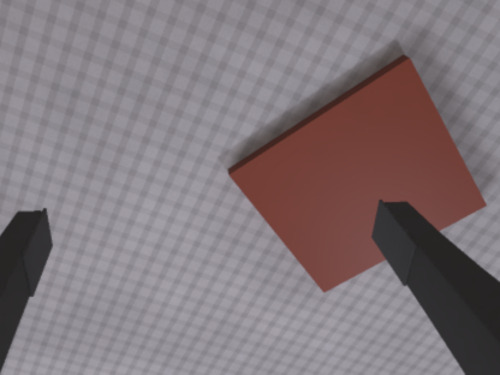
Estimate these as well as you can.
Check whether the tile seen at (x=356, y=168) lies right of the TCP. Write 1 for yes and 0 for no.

1

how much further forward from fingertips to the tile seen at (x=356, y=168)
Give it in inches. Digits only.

3.4

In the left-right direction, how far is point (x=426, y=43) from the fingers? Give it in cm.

right: 10.0

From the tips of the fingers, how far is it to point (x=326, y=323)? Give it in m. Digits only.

0.183

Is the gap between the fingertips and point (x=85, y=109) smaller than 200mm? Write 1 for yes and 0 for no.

1

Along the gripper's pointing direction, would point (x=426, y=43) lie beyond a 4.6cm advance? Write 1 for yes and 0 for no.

1

